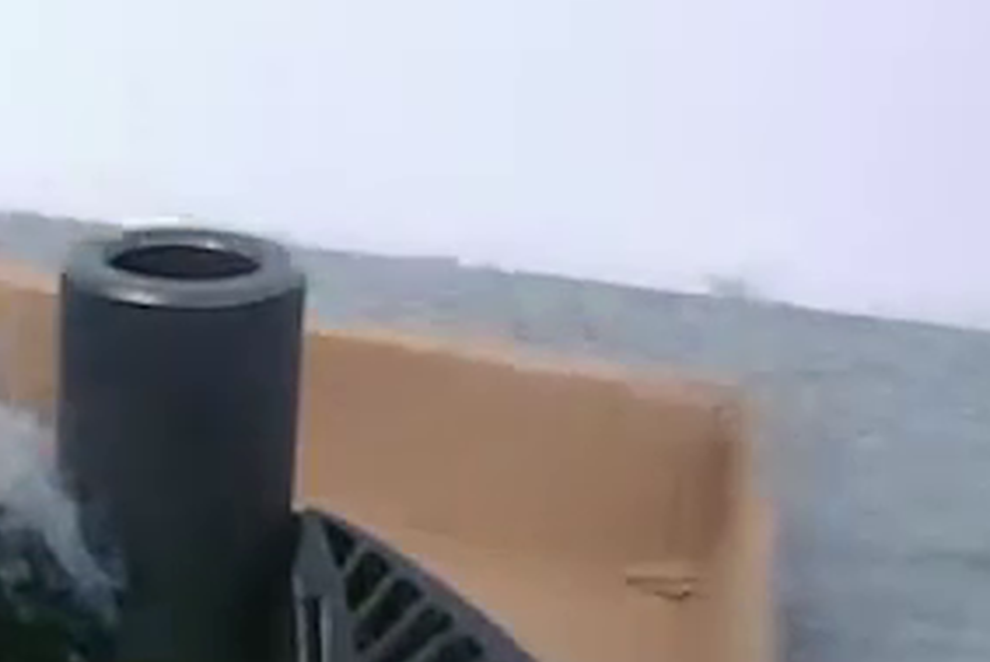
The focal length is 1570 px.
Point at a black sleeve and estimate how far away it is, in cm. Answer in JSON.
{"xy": [183, 446], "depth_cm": 11.2}
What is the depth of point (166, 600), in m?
0.116
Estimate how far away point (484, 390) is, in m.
0.280
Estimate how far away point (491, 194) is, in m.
0.398
